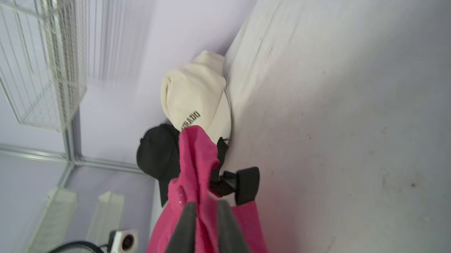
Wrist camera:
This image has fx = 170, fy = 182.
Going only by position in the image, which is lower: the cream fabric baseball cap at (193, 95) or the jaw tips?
the jaw tips

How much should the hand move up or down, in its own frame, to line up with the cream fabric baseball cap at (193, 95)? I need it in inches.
down 1.6

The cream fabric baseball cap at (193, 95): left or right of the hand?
left

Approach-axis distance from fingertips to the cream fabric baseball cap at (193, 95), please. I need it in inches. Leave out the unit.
10.7

